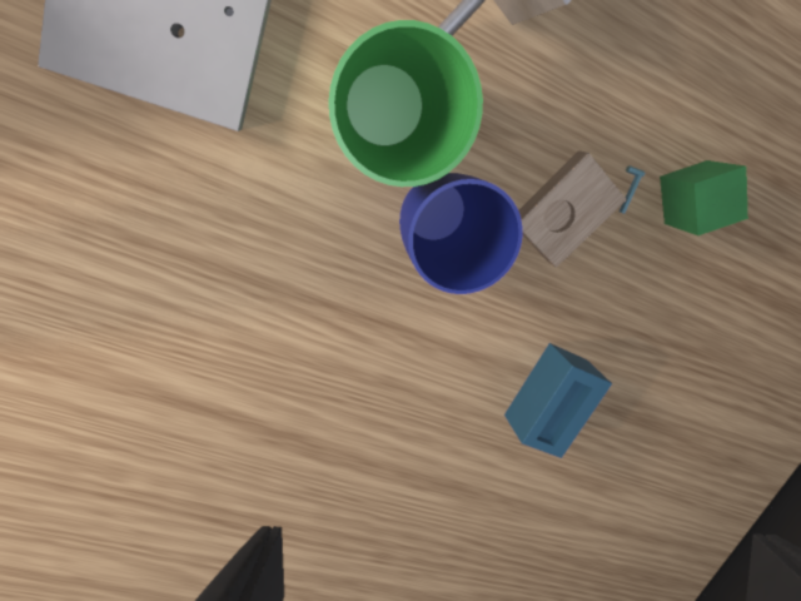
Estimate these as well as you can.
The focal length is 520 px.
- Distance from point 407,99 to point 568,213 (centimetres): 15.0
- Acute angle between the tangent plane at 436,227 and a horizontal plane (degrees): 0
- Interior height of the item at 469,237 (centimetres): 8.4
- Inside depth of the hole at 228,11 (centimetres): 0.8
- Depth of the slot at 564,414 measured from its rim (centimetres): 0.8
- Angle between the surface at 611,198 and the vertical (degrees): 90
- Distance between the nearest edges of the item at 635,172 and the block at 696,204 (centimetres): 1.6
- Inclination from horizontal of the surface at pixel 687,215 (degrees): 90
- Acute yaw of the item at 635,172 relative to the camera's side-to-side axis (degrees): 72
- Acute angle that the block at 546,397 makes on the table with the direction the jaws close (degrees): 62
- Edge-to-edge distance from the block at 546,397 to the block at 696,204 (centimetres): 13.0
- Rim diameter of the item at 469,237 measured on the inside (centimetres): 6.4
